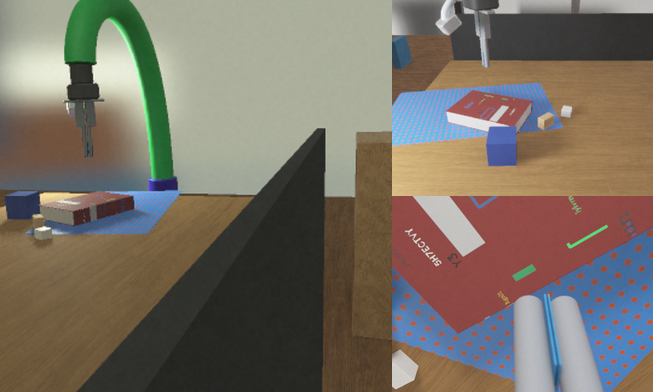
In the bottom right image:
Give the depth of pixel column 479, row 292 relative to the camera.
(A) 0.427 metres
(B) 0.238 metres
B
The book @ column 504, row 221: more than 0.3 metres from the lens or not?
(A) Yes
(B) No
B
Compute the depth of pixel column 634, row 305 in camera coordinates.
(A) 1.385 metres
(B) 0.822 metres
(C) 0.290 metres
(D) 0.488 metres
C
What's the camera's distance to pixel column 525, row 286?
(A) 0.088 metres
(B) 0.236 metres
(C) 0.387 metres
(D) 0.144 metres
B
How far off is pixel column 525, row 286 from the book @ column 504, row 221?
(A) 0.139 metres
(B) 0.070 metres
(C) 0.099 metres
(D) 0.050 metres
D
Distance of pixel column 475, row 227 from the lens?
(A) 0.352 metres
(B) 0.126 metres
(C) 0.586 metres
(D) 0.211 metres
D
